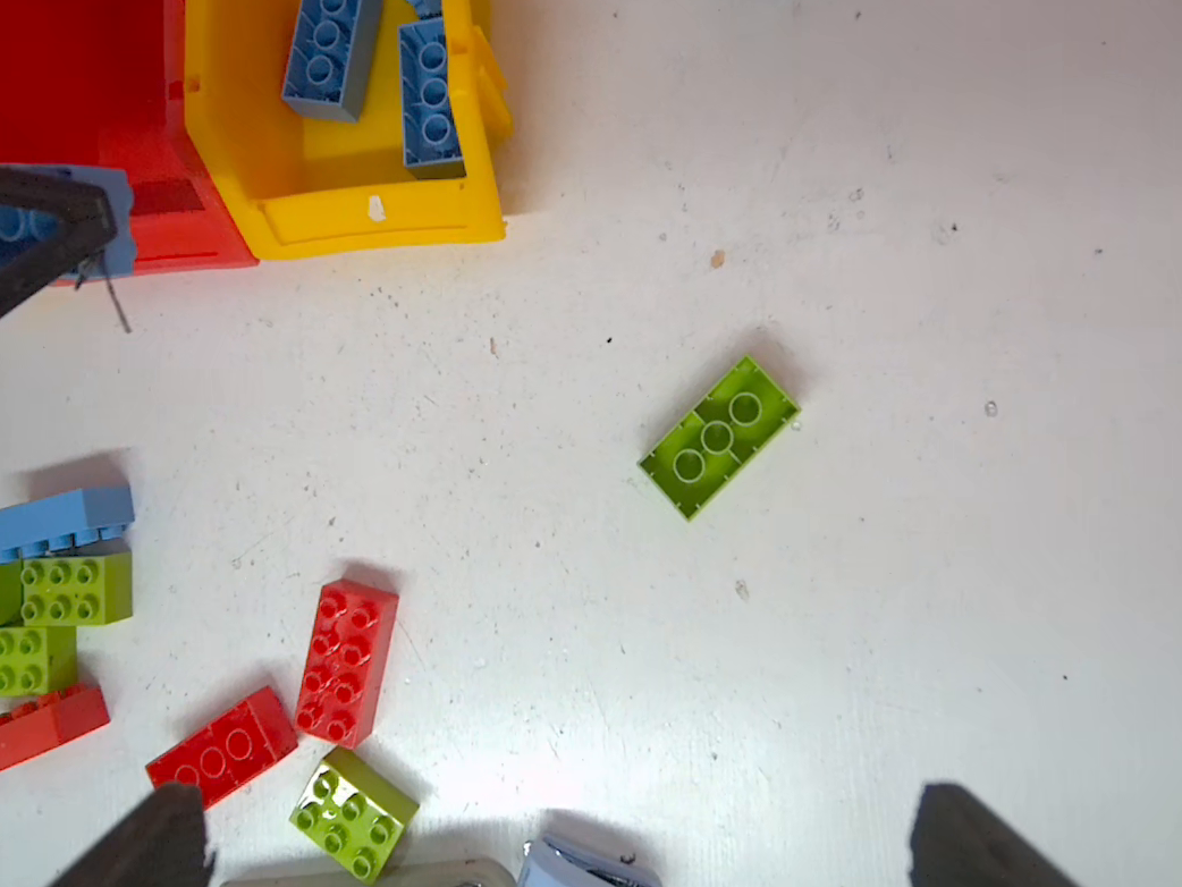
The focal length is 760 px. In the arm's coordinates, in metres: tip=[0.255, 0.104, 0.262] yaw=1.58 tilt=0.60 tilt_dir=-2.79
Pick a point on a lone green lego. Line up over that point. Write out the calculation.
Lone green lego: pixel (720, 437)
Where the gripper would land: (672, 567)
Error right in the image ≈ 0.022 m
Error up in the image ≈ 0.054 m
Image right, in the arm's axes = (cos(yaw), sin(yaw)) = (cos(1.58), sin(1.58)) = (-0.009, 1.000)
Image up, in the arm's axes = (-sin(yaw), cos(yaw)) = (-1.000, -0.009)
Move = error right × image right + error up × image up = 0.022 × (-0.009, 1.000) + 0.054 × (-1.000, -0.009) = (-0.054, 0.022) m
Target = tip + move = (0.255, 0.104) + (-0.054, 0.022) = (0.201, 0.126) m
Length of the move = √((-0.054)² + 0.022²) = 0.058 m
Lined up already (within 0.02 m)? 0.058 ≥ 0.02, so no
